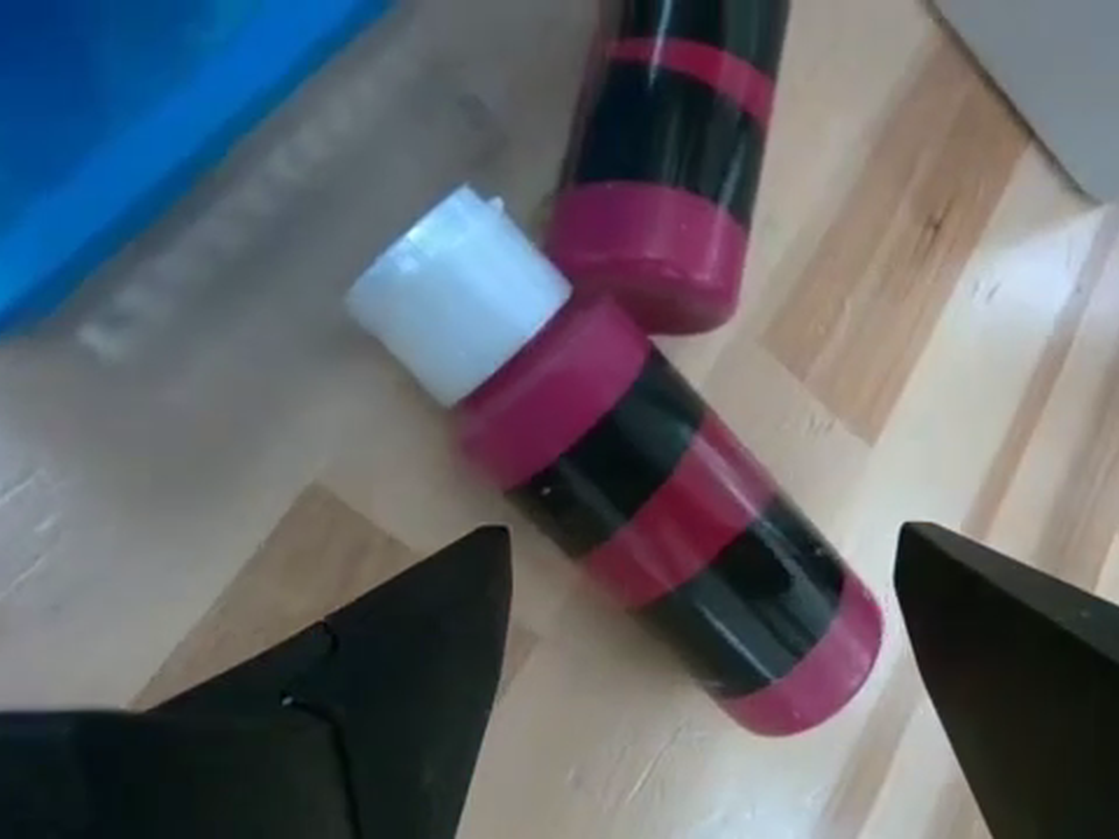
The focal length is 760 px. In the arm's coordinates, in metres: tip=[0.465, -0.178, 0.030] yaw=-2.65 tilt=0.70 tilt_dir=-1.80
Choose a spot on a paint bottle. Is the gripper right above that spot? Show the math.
Paint bottle: at (593, 434)
Where the gripper would land: (709, 557)
Gap right in the picture ≈ -0.018 m
Gap up in the picture ≈ 0.017 m
Picture right, in the arm's axes = (cos(yaw), sin(yaw)) = (cos(-2.65), sin(-2.65)) = (-0.882, -0.472)
Picture up, in the arm's axes = (-sin(yaw), cos(yaw)) = (0.472, -0.882)
Move = gap right × picture right + gap up × picture up = -0.018 × (-0.882, -0.472) + 0.017 × (0.472, -0.882) = (0.024, -0.006) m
Target = tip + move = (0.465, -0.178) + (0.024, -0.006) = (0.489, -0.184) m
Distance to move = √(0.024² + (-0.006)²) = 0.025 m
Lined up (within 0.02 m)? 0.025 ≥ 0.02, so no
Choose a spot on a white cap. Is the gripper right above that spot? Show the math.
White cap: at (460, 292)
Where the gripper would land: (709, 557)
Gap right in the picture ≈ -0.038 m
Gap up in the picture ≈ 0.035 m
Picture right, in the arm's axes = (cos(yaw), sin(yaw)) = (cos(-2.65), sin(-2.65)) = (-0.882, -0.472)
Picture up, in the arm's axes = (-sin(yaw), cos(yaw)) = (0.472, -0.882)
Move = gap right × picture right + gap up × picture up = -0.038 × (-0.882, -0.472) + 0.035 × (0.472, -0.882) = (0.050, -0.013) m
Target = tip + move = (0.465, -0.178) + (0.050, -0.013) = (0.515, -0.191) m
Distance to move = √(0.050² + (-0.013)²) = 0.052 m
Lined up (within 0.02 m)? 0.052 ≥ 0.02, so no
